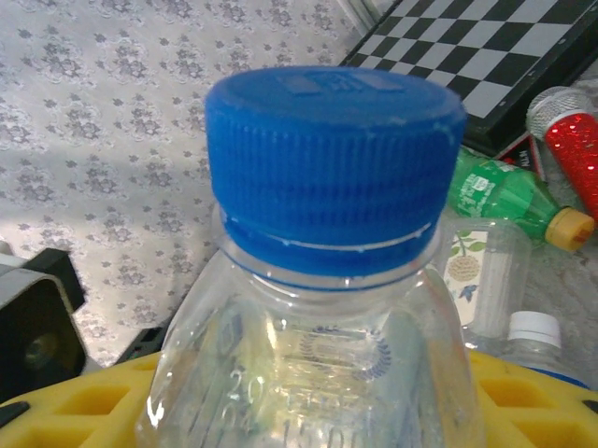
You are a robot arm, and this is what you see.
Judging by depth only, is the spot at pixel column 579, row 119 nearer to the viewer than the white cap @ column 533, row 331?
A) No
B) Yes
A
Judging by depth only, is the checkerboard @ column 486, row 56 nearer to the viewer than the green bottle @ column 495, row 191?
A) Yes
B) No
B
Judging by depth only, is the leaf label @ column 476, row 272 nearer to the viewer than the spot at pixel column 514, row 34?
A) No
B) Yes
B
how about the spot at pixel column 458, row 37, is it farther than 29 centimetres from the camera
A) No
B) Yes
B
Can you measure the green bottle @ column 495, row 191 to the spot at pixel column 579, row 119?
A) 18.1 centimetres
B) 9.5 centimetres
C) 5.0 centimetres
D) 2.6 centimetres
B
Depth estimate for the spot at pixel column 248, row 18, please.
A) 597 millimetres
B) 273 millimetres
A
